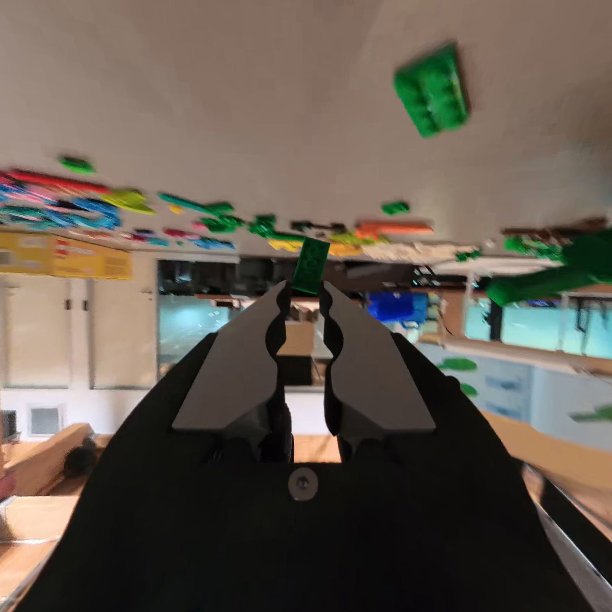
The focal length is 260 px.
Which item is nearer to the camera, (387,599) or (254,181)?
(387,599)

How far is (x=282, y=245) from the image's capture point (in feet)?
1.228

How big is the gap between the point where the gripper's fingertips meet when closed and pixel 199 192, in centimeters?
10.6

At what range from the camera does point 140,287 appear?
3.879 metres

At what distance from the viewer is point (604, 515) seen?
3.080m

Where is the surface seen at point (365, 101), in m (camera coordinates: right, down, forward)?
(0.021, -0.071, 0.089)

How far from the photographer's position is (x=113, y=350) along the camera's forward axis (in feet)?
12.812

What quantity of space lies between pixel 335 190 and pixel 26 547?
4.470 m

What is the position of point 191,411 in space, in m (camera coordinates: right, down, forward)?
(-0.030, 0.028, 0.068)

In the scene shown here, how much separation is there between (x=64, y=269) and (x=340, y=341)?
48.6cm

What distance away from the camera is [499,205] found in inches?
7.13

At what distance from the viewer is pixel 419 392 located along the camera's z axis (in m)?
0.072

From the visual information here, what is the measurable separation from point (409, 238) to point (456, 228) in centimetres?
5.9

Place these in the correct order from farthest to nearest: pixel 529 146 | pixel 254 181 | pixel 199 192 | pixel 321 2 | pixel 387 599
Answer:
pixel 199 192 → pixel 254 181 → pixel 529 146 → pixel 321 2 → pixel 387 599

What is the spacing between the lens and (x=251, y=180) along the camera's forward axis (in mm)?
159

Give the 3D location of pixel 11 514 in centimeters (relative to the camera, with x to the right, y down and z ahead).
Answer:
(-300.3, 212.6, 261.7)

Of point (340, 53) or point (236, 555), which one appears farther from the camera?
point (340, 53)

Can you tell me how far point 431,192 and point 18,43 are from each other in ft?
0.613

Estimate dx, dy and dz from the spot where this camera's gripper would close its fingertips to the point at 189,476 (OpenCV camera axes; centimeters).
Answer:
(-2.3, 4.8, -10.2)

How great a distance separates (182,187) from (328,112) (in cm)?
12.2

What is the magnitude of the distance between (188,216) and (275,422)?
23.5 cm

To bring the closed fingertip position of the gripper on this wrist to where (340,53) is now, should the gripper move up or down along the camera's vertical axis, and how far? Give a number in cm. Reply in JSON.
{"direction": "up", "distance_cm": 5.6}

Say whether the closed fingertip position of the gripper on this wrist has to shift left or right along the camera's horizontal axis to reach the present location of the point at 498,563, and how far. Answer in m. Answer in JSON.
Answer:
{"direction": "right", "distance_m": 0.031}

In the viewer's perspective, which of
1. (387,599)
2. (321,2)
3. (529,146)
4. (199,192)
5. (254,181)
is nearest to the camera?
(387,599)

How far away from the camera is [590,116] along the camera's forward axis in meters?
0.091

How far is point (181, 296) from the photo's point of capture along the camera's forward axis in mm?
3961
